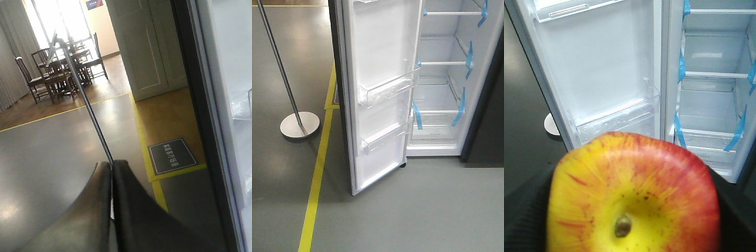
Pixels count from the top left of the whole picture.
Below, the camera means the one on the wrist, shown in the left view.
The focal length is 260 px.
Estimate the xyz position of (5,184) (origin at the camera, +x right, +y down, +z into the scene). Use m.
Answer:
(-1.139, 0.554, 2.432)

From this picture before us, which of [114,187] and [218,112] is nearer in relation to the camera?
[114,187]

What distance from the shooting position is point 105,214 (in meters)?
0.077

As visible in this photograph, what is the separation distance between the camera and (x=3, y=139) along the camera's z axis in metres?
3.831

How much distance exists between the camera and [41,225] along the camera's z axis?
5.614 ft

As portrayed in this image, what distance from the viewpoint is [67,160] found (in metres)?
2.516

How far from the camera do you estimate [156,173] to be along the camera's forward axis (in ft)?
6.127

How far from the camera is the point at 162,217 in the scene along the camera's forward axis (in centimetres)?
7.6

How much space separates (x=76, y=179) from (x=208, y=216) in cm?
110.7

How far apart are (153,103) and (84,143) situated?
1.077 metres

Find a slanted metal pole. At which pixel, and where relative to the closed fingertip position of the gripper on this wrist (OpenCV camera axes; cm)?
[86,101], offset (-19.1, -14.5, 117.6)

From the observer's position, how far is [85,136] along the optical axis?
2963 mm

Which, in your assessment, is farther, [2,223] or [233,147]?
[2,223]

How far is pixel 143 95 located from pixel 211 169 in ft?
9.386

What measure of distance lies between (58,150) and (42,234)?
2.847m

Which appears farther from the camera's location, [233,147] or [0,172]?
[0,172]

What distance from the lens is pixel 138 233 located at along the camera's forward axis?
6.6 cm

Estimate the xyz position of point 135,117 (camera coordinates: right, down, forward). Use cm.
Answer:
(11.2, -10.1, 303.9)
